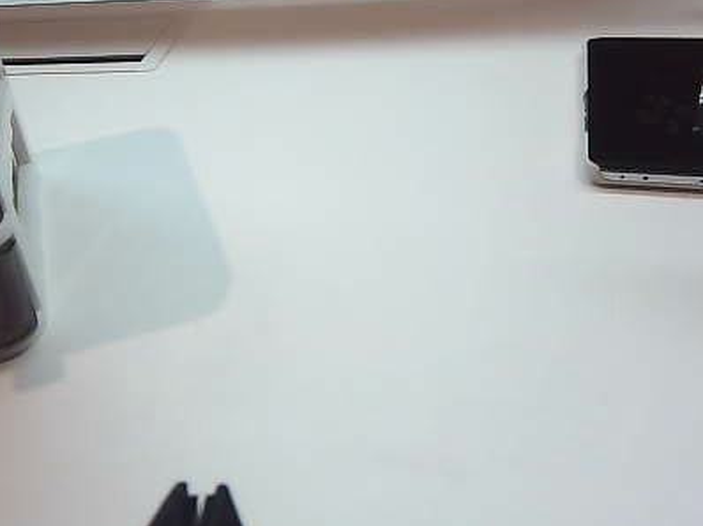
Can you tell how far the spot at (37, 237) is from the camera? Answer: 38.8 centimeters
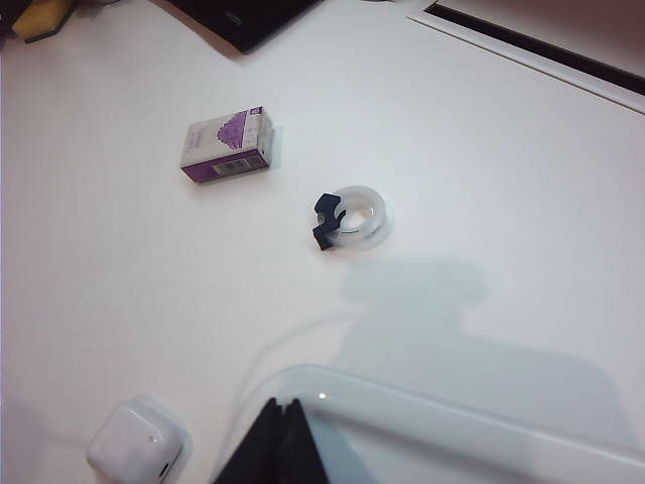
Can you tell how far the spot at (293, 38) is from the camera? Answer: 51.0 centimeters
